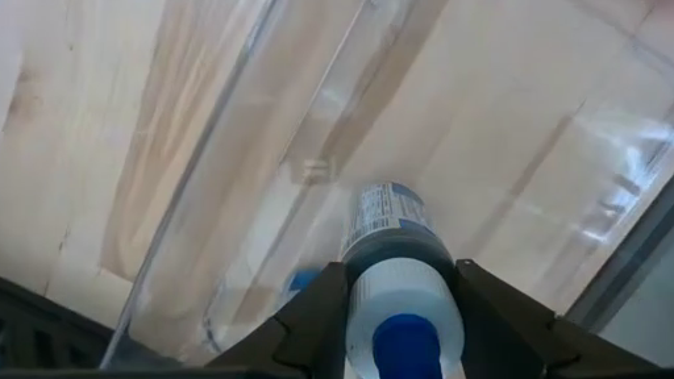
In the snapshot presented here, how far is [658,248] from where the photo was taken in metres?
0.191

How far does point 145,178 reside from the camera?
208 millimetres

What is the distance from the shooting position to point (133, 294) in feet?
0.738

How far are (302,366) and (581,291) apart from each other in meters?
0.191

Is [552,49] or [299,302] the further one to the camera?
[552,49]

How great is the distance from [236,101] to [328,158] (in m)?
0.048

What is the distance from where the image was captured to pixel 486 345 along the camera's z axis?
77 mm

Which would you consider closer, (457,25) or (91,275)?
(457,25)

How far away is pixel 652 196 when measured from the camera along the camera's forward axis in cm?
18.5

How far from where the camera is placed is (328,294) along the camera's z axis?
0.084 metres

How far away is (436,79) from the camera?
18.3cm

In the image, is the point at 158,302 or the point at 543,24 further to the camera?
the point at 158,302

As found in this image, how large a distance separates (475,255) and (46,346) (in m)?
0.207

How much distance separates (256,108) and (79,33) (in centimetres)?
8.2

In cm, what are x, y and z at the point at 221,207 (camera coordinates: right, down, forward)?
(-5.5, 0.9, 20.8)

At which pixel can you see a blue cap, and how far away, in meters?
(408, 357), 0.078 meters

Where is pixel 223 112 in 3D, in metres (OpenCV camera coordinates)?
(-0.051, -0.034, 0.196)

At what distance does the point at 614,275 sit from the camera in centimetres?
19.6
